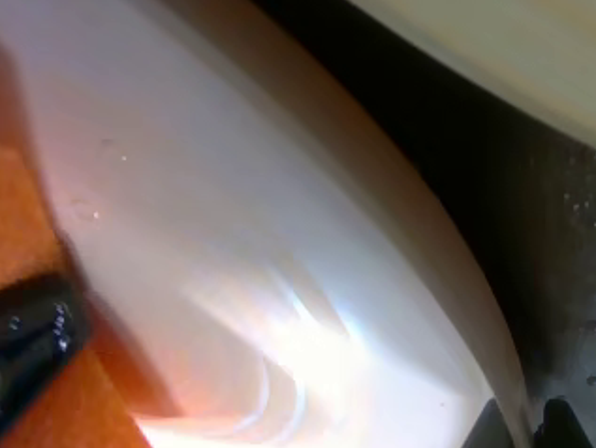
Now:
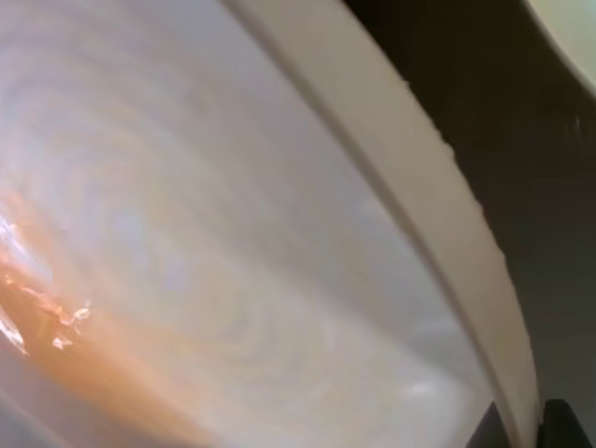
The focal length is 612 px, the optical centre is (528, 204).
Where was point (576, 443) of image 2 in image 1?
on the gripper
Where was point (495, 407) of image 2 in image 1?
on the gripper
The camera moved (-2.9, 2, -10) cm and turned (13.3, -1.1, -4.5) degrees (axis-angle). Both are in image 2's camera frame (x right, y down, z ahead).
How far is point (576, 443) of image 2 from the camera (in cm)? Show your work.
Same point in image 1: it moves with the camera, so can't triangulate
Depth by eye ≈ 7.7 cm
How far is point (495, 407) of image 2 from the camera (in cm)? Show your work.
Same point in image 1: it moves with the camera, so can't triangulate
Depth by eye ≈ 8.7 cm
